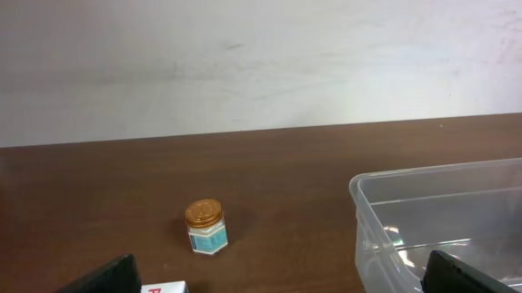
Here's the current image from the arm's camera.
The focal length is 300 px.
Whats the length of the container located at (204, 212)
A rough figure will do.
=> approx. 6 cm
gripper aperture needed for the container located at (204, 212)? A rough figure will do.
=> approx. 4 cm
